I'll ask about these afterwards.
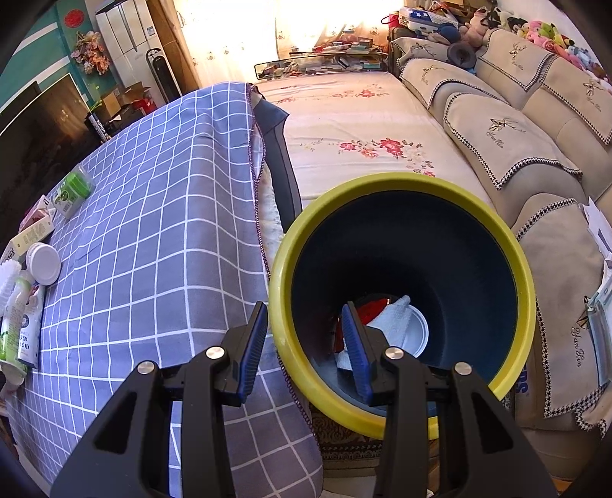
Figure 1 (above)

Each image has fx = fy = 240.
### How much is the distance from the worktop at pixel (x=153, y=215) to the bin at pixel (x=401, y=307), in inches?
12.6 inches

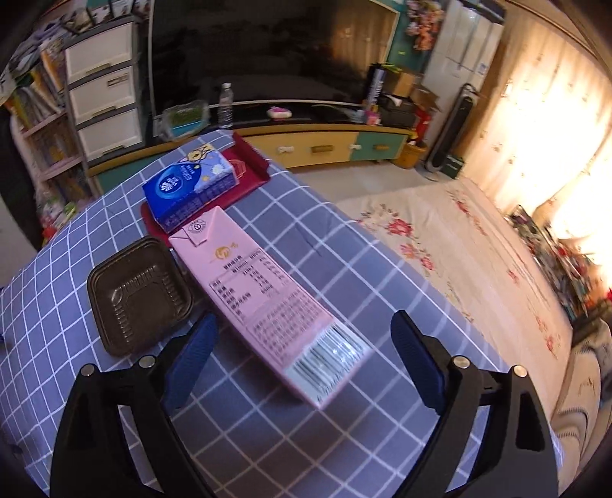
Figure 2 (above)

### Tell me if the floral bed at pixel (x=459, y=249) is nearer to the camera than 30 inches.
no

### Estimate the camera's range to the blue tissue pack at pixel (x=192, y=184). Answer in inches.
6.6 inches

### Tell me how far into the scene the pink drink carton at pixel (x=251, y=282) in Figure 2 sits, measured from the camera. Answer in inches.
4.5 inches

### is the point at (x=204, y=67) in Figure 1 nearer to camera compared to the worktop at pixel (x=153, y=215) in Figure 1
no

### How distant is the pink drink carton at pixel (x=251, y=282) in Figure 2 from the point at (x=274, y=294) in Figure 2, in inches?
0.5 inches

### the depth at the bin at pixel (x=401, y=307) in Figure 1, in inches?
12.1 inches

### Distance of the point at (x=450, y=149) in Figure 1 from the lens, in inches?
36.2 inches

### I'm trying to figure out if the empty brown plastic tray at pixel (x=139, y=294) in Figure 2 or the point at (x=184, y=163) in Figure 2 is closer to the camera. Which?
the empty brown plastic tray at pixel (x=139, y=294) in Figure 2

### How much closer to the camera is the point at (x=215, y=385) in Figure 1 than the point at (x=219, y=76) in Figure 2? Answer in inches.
34.4 inches

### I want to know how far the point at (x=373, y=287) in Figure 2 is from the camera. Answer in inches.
6.3 inches

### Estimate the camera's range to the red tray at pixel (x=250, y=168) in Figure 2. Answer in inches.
7.8 inches

